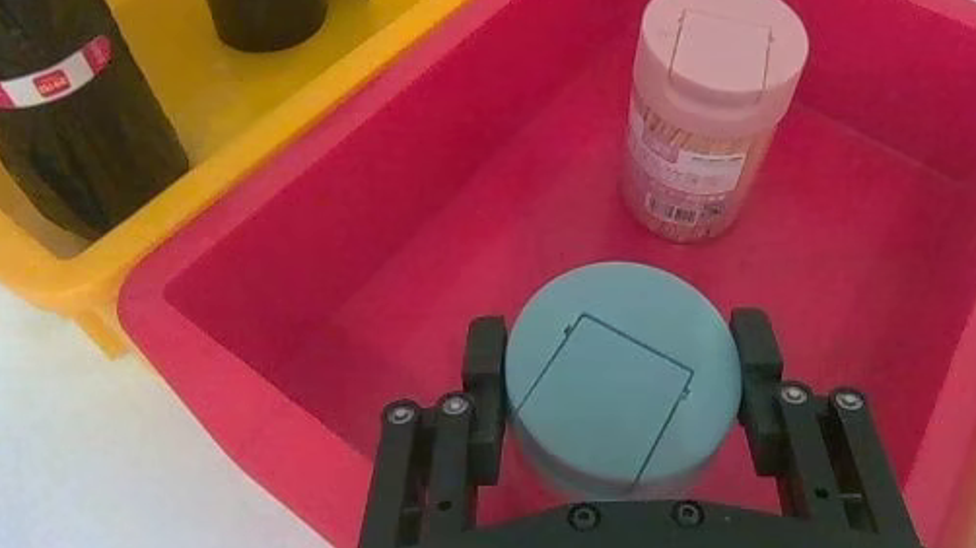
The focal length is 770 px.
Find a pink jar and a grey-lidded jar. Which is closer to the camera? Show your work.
Pink jar: at (712, 117), depth ~ 21.8 cm
Grey-lidded jar: at (605, 379), depth ~ 15.3 cm
Compare the depths: 15.3 < 21.8
Answer: grey-lidded jar
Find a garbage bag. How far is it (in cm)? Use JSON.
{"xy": [43, 80], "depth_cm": 20.3}
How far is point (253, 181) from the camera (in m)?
0.196
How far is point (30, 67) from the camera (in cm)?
19.8
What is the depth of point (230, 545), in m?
0.211
